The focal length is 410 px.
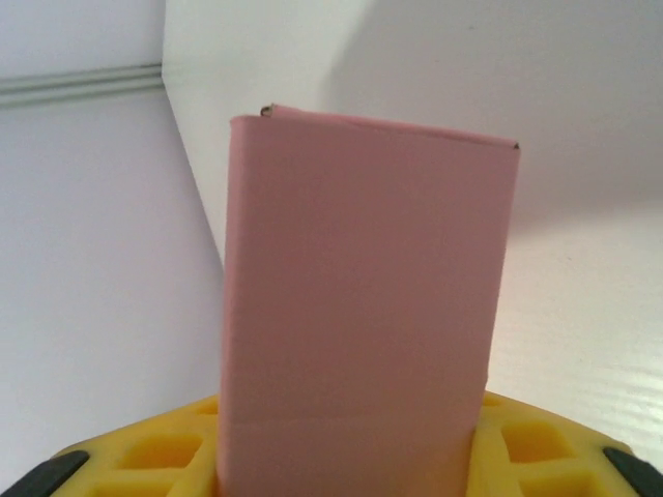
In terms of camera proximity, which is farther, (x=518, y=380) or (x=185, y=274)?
(x=185, y=274)

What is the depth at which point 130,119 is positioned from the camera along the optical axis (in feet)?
2.29

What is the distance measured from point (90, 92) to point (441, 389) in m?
0.79

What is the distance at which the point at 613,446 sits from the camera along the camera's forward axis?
0.06 meters

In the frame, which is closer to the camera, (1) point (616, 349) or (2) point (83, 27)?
(1) point (616, 349)

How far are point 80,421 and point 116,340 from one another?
0.14 m

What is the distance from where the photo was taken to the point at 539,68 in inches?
4.66

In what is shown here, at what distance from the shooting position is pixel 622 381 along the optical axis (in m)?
0.12

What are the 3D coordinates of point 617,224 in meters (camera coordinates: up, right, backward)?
(0.007, 0.079, -0.111)

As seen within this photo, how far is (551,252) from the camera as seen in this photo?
5.21 inches

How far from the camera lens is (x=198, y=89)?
48.3 cm

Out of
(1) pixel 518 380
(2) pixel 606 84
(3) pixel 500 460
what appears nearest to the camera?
(3) pixel 500 460

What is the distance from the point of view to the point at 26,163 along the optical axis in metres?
0.64

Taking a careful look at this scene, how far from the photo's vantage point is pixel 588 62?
106 mm

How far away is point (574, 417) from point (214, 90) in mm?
416

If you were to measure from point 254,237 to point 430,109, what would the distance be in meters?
0.13

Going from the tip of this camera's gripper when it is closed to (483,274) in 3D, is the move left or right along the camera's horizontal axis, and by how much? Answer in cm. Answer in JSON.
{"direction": "right", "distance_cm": 2.2}

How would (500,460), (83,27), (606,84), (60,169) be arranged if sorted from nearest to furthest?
(500,460) → (606,84) → (83,27) → (60,169)

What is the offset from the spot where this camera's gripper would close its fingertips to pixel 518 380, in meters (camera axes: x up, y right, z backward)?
(-0.017, 0.073, -0.067)

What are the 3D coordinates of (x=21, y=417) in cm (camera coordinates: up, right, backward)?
(-26.1, -47.9, -61.6)

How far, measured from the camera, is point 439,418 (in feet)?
0.21

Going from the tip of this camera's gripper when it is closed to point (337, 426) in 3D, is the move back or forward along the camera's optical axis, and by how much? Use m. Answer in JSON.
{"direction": "back", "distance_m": 0.034}

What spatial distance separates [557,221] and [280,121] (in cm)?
10.9

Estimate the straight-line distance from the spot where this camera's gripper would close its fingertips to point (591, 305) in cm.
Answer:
8.7

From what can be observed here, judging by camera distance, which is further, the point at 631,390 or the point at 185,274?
the point at 185,274

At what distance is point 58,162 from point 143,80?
19.7 cm

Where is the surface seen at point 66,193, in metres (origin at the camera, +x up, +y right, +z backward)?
(0.090, -0.436, -0.656)
